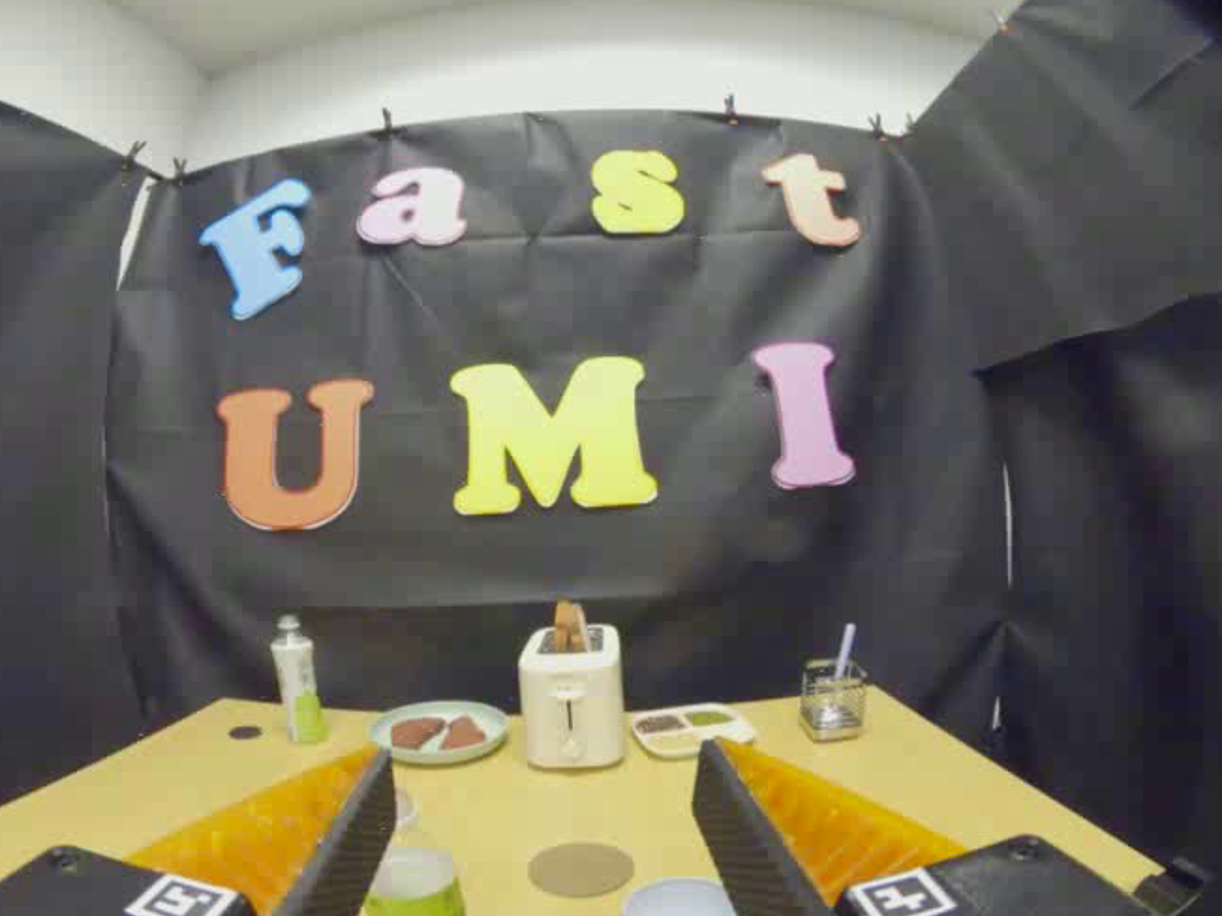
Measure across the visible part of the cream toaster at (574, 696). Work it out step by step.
True size ~ 11.9 cm
Edges: (520, 701), (621, 693)
Size in pixels = sqrt((621 - 520)**2 + (701 - 693)**2) = 101 px
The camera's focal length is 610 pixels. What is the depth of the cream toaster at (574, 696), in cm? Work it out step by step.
Depth = focal length * true size / size in pixels = 610 * 11.9 / 101 = 71.9 cm
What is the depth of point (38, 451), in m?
0.832
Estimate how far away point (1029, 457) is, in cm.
82.0
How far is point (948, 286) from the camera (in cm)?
94.2
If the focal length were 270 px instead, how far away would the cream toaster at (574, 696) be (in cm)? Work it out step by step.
Depth = focal length * true size / size in pixels = 270 * 11.9 / 101 = 31.8 cm
